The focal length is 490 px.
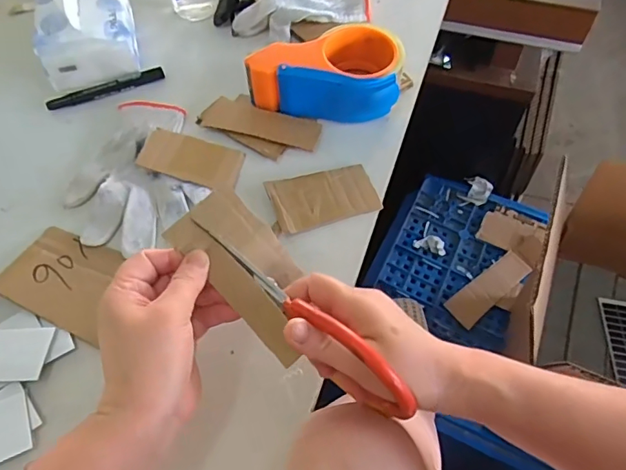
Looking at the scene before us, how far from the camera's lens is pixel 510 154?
94.0 centimetres

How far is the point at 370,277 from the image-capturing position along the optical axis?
0.85m

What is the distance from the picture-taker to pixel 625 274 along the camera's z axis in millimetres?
696

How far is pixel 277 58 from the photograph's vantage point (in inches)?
19.28

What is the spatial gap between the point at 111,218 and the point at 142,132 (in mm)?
107

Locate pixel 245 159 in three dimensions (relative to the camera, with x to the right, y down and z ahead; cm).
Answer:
(-6.8, -7.7, 49.6)

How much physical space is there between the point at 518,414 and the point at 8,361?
0.37 metres

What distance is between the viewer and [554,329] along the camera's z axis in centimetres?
66.5

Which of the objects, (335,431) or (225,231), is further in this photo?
(225,231)

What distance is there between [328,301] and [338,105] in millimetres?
250

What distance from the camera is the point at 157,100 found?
21.26 inches

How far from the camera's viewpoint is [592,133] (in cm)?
160.2

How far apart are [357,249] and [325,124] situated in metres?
0.16

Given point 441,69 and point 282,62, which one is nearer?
point 282,62

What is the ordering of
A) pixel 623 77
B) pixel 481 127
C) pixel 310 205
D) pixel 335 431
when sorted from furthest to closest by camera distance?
pixel 623 77 > pixel 481 127 > pixel 310 205 > pixel 335 431

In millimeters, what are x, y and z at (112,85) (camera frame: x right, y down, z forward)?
(-228, -170, 557)

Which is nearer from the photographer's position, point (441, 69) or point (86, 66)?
point (86, 66)

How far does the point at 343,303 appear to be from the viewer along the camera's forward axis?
12.36 inches

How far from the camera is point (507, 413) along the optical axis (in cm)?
29.0

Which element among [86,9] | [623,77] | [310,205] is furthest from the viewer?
[623,77]

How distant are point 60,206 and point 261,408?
28.0cm

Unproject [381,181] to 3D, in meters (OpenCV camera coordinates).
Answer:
(0.069, -0.054, 0.495)

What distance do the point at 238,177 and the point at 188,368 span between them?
241 mm
